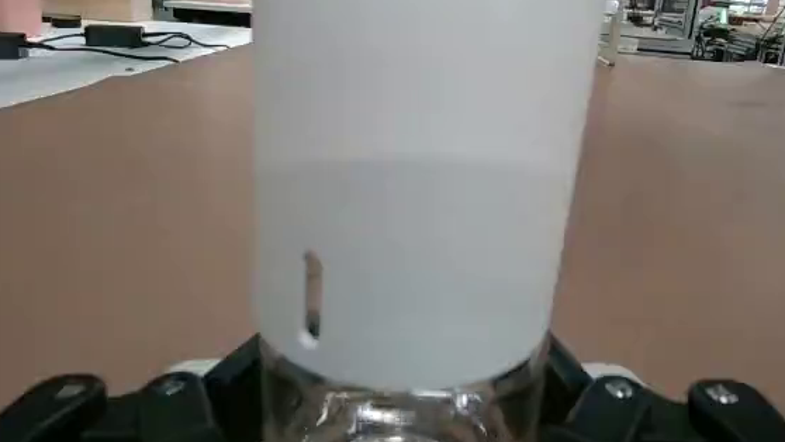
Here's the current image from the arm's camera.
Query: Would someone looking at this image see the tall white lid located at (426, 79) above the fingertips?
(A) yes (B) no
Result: A
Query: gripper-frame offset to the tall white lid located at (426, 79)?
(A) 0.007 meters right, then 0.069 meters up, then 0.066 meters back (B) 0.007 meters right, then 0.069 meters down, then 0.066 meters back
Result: A
